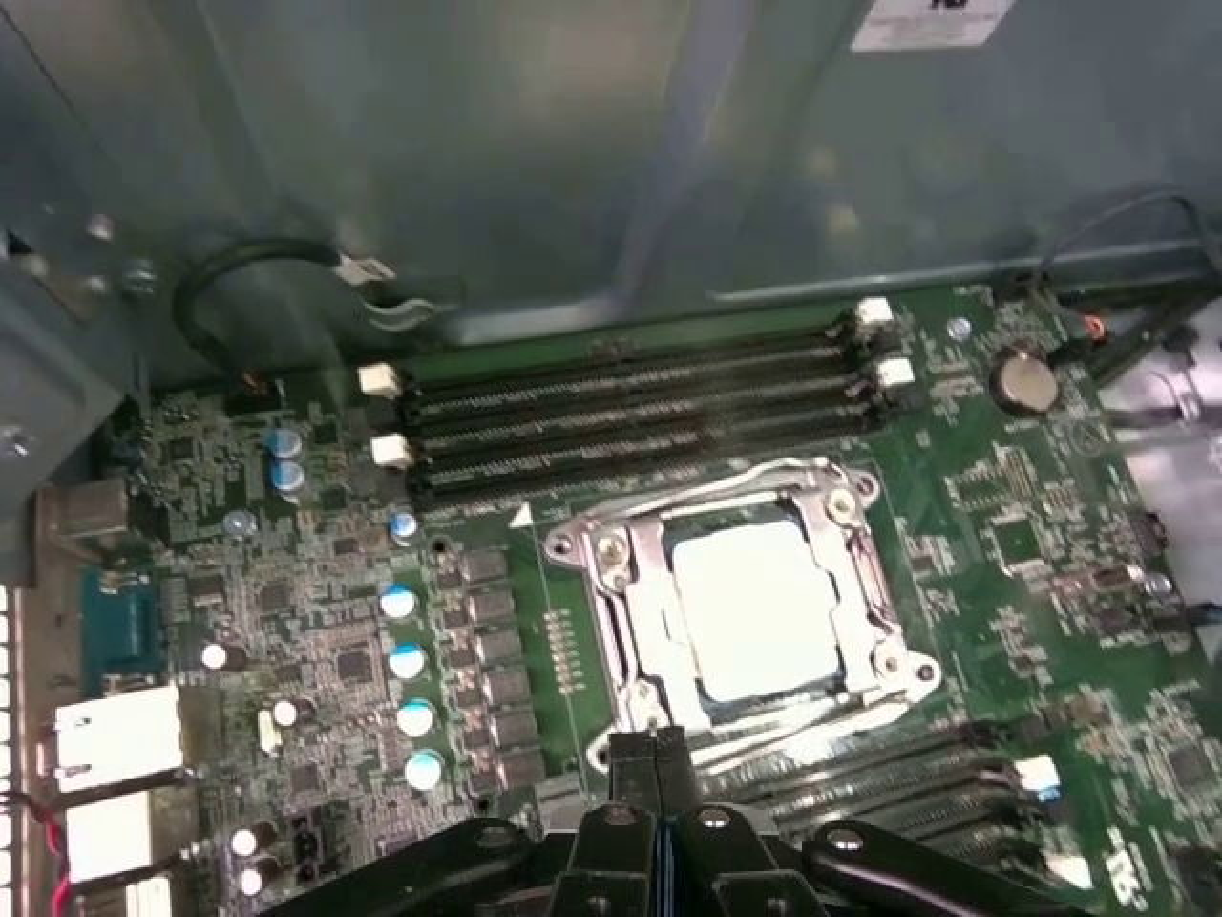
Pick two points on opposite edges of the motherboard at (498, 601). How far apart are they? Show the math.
Physical size ≈ 30.8 cm
Endpoints: (83, 601), (1179, 601)
Size in pixels = 1179 - 83 = 1096 px
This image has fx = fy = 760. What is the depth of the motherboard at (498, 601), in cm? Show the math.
Distance from the camera = focal length × physical size / size in pixels = 760 × 30.8 / 1096 = 21.4 cm
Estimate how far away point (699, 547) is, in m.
0.207
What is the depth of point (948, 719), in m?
0.212
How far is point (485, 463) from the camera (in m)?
0.211
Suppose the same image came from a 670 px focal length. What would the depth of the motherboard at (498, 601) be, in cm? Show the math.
Distance from the camera = focal length × physical size / size in pixels = 670 × 30.8 / 1096 = 18.8 cm
